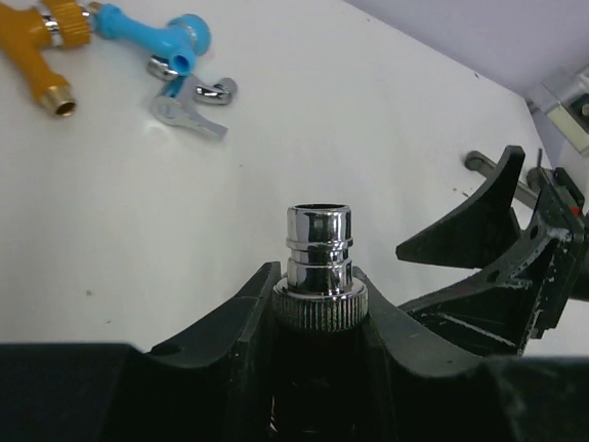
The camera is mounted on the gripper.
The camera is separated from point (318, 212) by ten centimetres.
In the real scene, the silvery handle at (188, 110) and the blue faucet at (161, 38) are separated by six centimetres, point to point.
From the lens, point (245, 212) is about thirty-seven centimetres away.
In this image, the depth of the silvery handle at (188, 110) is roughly thirty-five centimetres.
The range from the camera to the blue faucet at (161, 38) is thirty-five centimetres.
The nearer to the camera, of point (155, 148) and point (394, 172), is point (155, 148).
